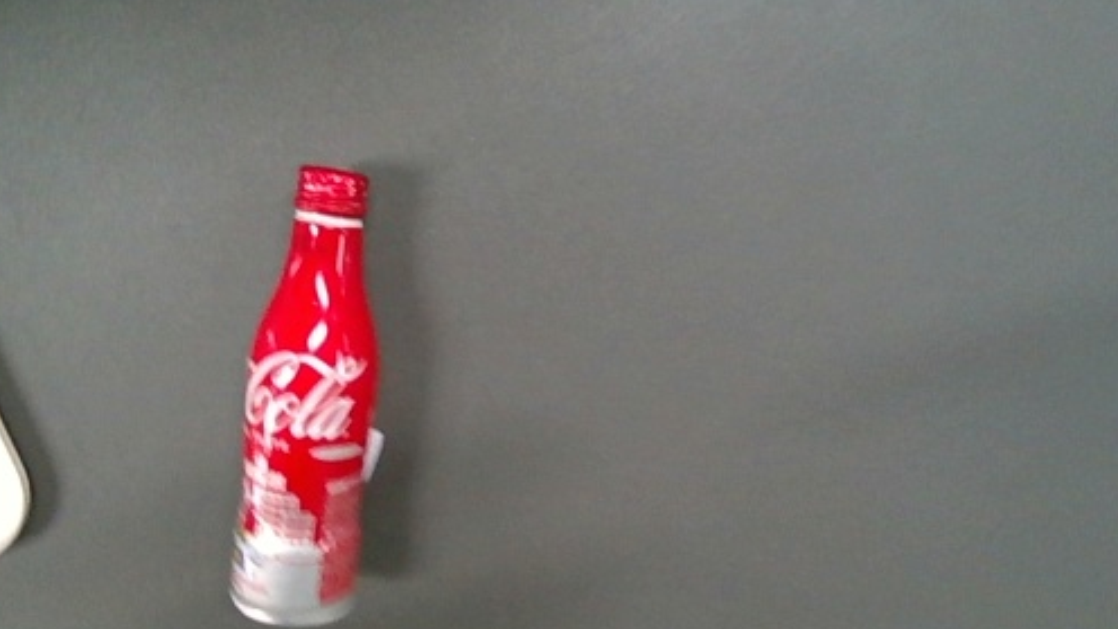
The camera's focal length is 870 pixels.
I need the width of the bottle. (in inches) Answer in a sentence.

It measures about 2.0 in.

please estimate depth for the bottle
(in inches) Answer in a sentence.

That's 13.2 in.

What length does the bottle have in inches? Answer in a sentence.

It measures roughly 7.3 in.

